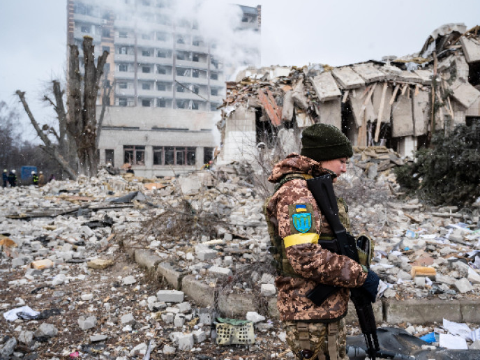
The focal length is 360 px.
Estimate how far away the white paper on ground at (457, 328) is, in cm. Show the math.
Endpoints: (442, 324), (471, 333)
Actual span: about 26.1 cm
Span in pixels = sqrt((471 - 442)^2 + (333 - 324)^2) = 30 px
Distance from the camera = focal length * actual span / span in pixels = 360 * 26.1 / 30 = 313.2 cm
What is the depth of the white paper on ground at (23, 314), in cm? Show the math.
Endpoints: (3, 316), (39, 312)
Actual span: about 35.9 cm
Span in pixels = sqrt((39 - 3)^2 + (316 - 312)^2) = 36 px
Distance from the camera = focal length * actual span / span in pixels = 360 * 35.9 / 36 = 359.0 cm
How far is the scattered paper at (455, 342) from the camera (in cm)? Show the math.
Endpoints: (438, 340), (467, 343)
Actual span: about 22.9 cm
Span in pixels = sqrt((467 - 438)^2 + (343 - 340)^2) = 29 px
Distance from the camera = focal length * actual span / span in pixels = 360 * 22.9 / 29 = 284.3 cm
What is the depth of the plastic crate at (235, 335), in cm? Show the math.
Endpoints: (216, 334), (254, 333)
Actual span: about 31.9 cm
Span in pixels = sqrt((254 - 216)^2 + (334 - 333)^2) = 38 px
Distance from the camera = focal length * actual span / span in pixels = 360 * 31.9 / 38 = 302.2 cm
